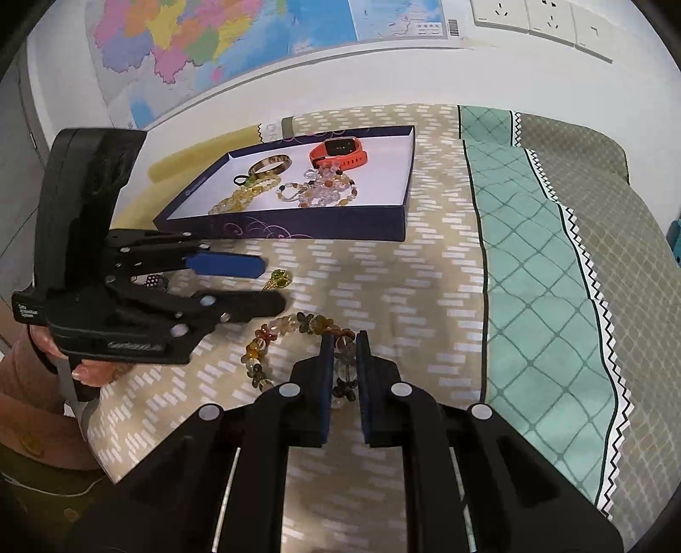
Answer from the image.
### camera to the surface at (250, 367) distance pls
About 140 millimetres

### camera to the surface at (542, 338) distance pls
About 113 millimetres

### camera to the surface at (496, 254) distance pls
About 162 millimetres

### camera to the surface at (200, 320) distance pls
About 113 millimetres

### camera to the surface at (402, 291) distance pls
About 160 millimetres

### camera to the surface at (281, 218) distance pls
About 204 millimetres

